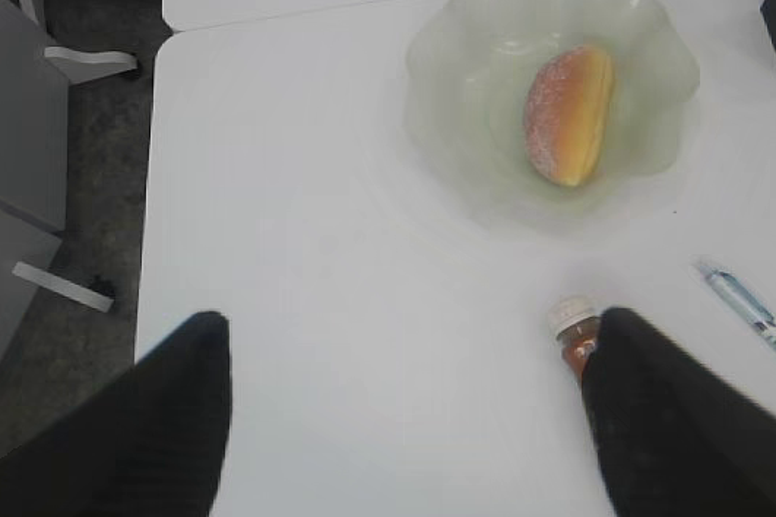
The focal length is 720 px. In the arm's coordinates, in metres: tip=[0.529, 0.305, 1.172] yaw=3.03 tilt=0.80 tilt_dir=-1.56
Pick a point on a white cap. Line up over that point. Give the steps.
White cap: at (576, 308)
Spot straight below the gripper: (482, 467)
Offset right in the image: about 0.069 m
Offset up in the image: about 0.098 m
Image right, in the arm's axes = (cos(yaw), sin(yaw)) = (cos(3.03), sin(3.03)) = (-0.994, 0.111)
Image up, in the arm's axes = (-sin(yaw), cos(yaw)) = (-0.111, -0.994)
Move = offset right * image right + offset up * image up = 0.069 * (-0.994, 0.111) + 0.098 * (-0.111, -0.994) = (-0.079, -0.090) m
New position = tip + move = (0.529, 0.305) + (-0.079, -0.090) = (0.450, 0.215) m
Distance to move = sqrt((-0.079)^2 + (-0.090)^2) = 0.120 m
Lined up before the move (within 0.02 m)? 0.120 >= 0.02, so no
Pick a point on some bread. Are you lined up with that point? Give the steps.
Bread: at (573, 89)
Spot straight below the gripper: (482, 467)
Offset right in the image: about 0.080 m
Offset up in the image: about 0.255 m
Image right, in the arm's axes = (cos(yaw), sin(yaw)) = (cos(3.03), sin(3.03)) = (-0.994, 0.111)
Image up, in the arm's axes = (-sin(yaw), cos(yaw)) = (-0.111, -0.994)
Move = offset right * image right + offset up * image up = 0.080 * (-0.994, 0.111) + 0.255 * (-0.111, -0.994) = (-0.108, -0.245) m
New position = tip + move = (0.529, 0.305) + (-0.108, -0.245) = (0.421, 0.060) m
Distance to move = sqrt((-0.108)^2 + (-0.245)^2) = 0.268 m
Lined up (within 0.02 m)? 0.268 >= 0.02, so no
